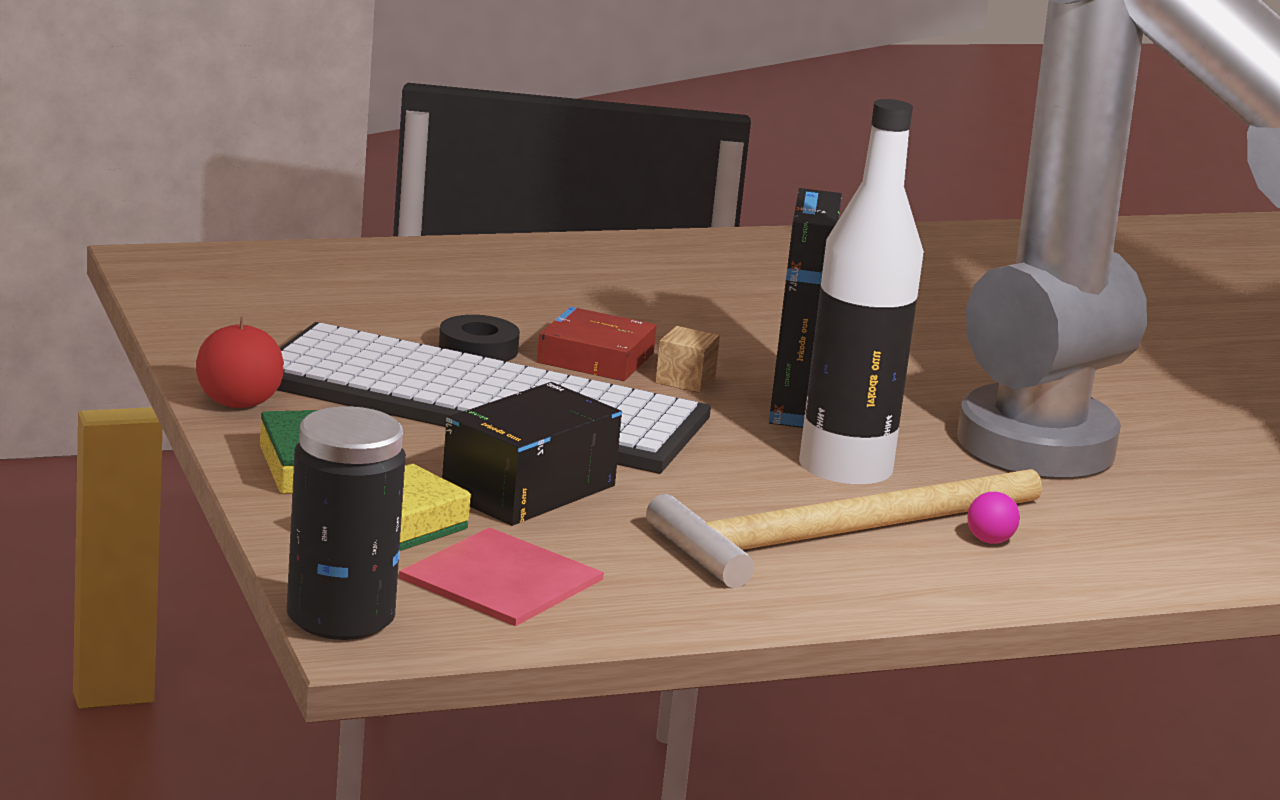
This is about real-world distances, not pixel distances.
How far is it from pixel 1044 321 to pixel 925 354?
296 mm

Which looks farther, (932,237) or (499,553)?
(932,237)

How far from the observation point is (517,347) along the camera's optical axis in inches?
94.09

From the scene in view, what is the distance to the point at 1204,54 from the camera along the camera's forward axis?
2.122 meters

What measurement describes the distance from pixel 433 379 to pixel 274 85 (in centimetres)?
199.0

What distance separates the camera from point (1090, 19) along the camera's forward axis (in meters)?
2.139

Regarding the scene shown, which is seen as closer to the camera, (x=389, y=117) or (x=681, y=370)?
(x=681, y=370)

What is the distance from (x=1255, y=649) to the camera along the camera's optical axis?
4068 millimetres

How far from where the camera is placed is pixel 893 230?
7.008 ft

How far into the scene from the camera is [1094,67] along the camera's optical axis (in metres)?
2.151

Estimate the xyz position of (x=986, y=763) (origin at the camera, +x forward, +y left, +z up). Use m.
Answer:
(3.675, -0.458, -0.480)

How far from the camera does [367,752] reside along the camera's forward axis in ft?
11.652

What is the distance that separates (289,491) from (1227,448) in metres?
0.803

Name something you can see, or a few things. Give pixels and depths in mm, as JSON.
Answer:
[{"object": "ball", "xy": [993, 517], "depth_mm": 2099}]

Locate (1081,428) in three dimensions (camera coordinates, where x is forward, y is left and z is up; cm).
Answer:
(226.4, -35.9, -2.3)

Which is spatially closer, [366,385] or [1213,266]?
[366,385]

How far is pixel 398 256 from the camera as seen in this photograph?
2.600m

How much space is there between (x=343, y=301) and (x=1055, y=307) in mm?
656
